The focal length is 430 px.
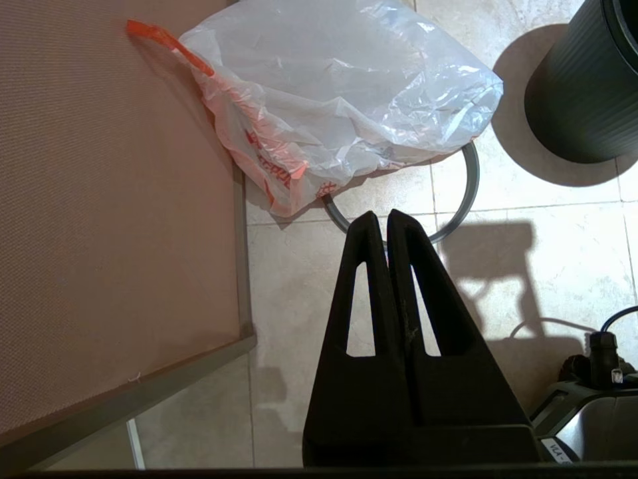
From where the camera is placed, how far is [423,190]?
2.266 ft

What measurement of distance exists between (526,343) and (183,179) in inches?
21.49

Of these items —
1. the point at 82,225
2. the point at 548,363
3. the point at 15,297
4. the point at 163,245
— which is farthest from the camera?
the point at 548,363

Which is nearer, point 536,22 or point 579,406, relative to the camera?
point 579,406

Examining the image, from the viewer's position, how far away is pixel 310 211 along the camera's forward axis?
692mm

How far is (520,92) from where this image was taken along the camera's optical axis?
0.712 meters

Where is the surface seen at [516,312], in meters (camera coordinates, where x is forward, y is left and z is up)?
(0.658, -0.308, -0.113)

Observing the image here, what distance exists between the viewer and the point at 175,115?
1.449 feet

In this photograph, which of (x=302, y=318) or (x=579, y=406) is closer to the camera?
(x=579, y=406)

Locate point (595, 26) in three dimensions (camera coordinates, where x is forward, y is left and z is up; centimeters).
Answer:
(44.9, -29.7, 22.8)

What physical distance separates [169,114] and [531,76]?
0.581 metres

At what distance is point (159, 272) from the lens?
1.270 ft

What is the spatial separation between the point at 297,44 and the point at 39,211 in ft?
1.183

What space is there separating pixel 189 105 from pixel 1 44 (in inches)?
10.39

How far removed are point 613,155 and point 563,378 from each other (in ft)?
1.118

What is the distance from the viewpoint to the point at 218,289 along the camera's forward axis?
21.30 inches

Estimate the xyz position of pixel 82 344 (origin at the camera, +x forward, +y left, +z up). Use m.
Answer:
(0.284, 0.151, -0.067)

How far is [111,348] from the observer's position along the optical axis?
31.5 centimetres

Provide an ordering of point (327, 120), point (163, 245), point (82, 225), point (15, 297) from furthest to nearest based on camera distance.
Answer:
point (327, 120), point (163, 245), point (82, 225), point (15, 297)

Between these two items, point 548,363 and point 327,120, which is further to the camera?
point 548,363

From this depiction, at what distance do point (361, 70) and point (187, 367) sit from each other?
409 mm

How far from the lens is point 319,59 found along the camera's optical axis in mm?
532

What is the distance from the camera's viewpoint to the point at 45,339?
254 mm
